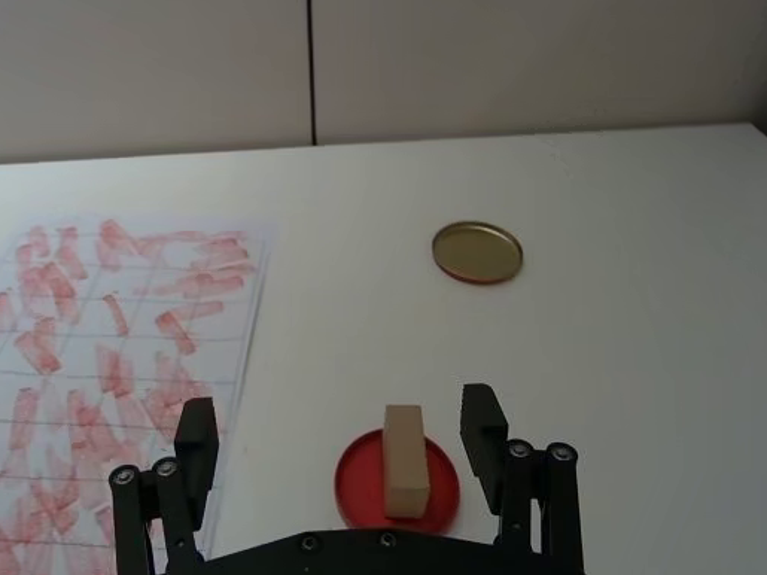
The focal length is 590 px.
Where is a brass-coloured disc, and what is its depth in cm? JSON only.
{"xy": [481, 253], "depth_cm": 43.4}
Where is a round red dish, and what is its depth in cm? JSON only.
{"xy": [359, 474], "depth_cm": 31.2}
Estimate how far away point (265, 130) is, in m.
0.537
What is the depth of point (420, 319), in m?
0.395
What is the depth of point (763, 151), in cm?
52.6
